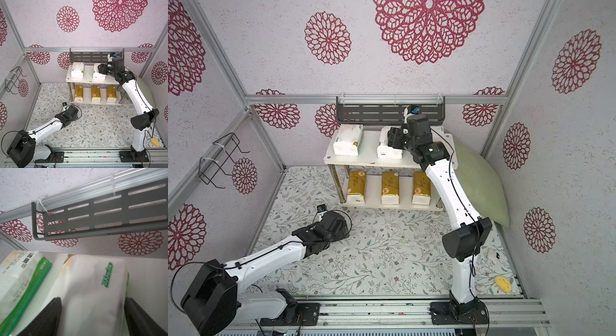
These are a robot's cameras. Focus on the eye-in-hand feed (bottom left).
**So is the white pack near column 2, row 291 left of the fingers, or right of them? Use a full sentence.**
In the photo, the white pack near column 2, row 291 is found to the left of the gripper.

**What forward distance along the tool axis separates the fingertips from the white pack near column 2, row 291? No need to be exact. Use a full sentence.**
The white pack near column 2, row 291 lies ahead of the gripper tips, along the gripper axis, by 0.04 m.

